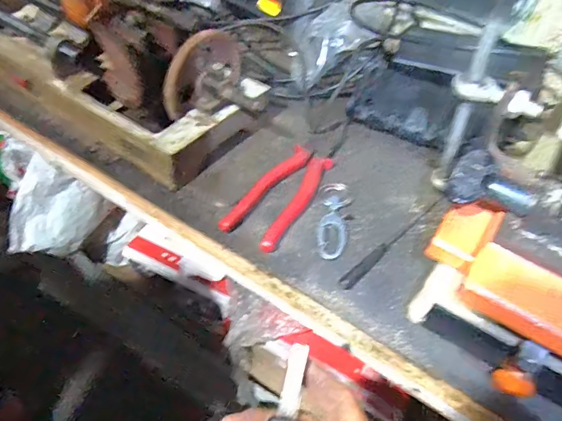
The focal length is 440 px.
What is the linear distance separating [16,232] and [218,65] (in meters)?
0.398

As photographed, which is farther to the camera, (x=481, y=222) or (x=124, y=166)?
(x=124, y=166)

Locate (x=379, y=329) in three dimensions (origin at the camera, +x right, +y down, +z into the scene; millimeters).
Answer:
(76, 92, 342)

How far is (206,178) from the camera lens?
422 millimetres

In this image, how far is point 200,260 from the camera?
27.52 inches

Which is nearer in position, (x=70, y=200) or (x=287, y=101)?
(x=287, y=101)

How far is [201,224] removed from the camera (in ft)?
1.295

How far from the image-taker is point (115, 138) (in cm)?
41.8

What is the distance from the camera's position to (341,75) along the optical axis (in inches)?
20.18

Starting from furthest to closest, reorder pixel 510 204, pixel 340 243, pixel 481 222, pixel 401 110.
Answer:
pixel 401 110 → pixel 340 243 → pixel 481 222 → pixel 510 204

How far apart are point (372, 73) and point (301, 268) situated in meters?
0.253

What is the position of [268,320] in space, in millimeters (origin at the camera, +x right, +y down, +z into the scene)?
(-18, 150, 602)

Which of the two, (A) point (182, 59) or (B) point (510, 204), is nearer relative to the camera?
(B) point (510, 204)

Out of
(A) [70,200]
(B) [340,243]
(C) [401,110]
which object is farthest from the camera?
(A) [70,200]

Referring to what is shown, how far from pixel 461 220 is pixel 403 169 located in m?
0.133

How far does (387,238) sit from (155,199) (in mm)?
218

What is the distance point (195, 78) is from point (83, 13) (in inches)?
4.87

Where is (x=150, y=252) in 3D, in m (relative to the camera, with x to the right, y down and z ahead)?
(-0.212, 0.068, 0.716)

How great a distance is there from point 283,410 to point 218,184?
219 mm

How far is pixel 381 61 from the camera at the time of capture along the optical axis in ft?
1.636

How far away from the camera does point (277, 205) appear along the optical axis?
40.7 cm

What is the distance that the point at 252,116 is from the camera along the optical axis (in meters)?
0.447

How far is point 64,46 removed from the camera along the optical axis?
420 mm
